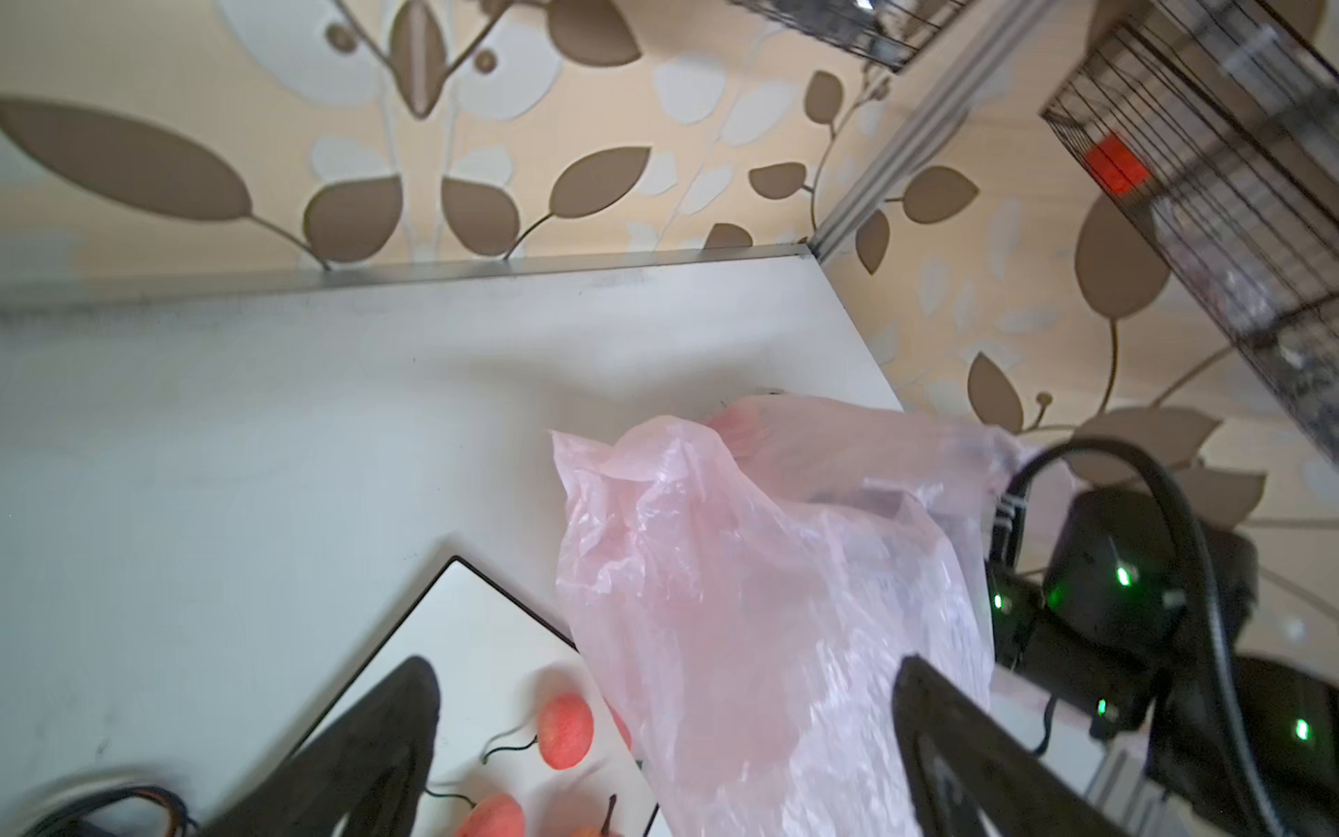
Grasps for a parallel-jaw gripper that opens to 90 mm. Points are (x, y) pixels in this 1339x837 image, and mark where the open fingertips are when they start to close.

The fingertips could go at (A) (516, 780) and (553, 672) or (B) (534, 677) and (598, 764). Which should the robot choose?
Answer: B

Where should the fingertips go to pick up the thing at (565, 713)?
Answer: [[545, 787], [573, 677]]

